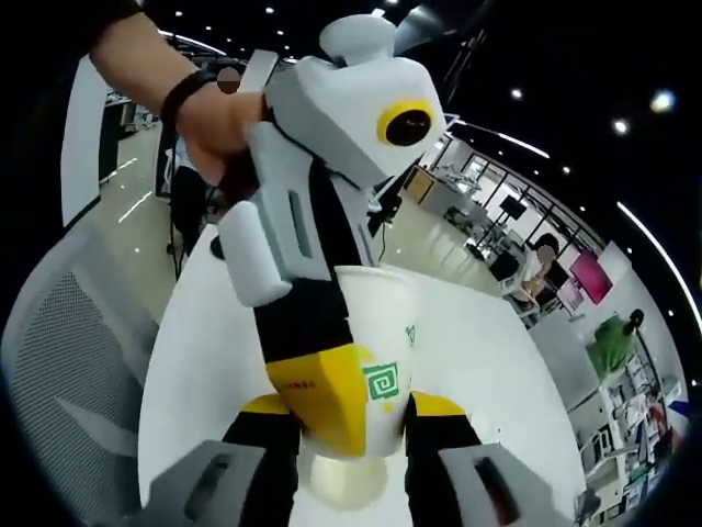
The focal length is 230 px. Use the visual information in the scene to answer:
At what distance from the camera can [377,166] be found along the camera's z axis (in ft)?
0.354

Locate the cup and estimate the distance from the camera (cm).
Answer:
[374, 362], 8.2 cm

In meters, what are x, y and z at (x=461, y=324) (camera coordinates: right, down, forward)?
(0.294, 0.114, 0.566)

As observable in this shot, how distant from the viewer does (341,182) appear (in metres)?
0.118

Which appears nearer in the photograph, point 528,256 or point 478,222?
point 528,256

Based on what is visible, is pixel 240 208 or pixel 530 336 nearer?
pixel 240 208

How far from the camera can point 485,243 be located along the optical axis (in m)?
4.031

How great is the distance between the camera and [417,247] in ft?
8.903

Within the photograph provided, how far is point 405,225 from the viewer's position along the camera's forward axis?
3086 mm

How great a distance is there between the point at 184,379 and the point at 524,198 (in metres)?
5.825

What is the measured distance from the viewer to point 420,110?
7.5cm

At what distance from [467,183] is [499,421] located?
500.6cm

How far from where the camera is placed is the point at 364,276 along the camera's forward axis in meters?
0.089

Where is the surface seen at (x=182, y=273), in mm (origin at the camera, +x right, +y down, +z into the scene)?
(-277, -13, 301)

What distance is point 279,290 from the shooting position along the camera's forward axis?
0.068 meters

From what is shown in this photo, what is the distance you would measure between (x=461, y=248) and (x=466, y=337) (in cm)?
360.0

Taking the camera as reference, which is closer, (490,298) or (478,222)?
(490,298)

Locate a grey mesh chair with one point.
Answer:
(76, 351)
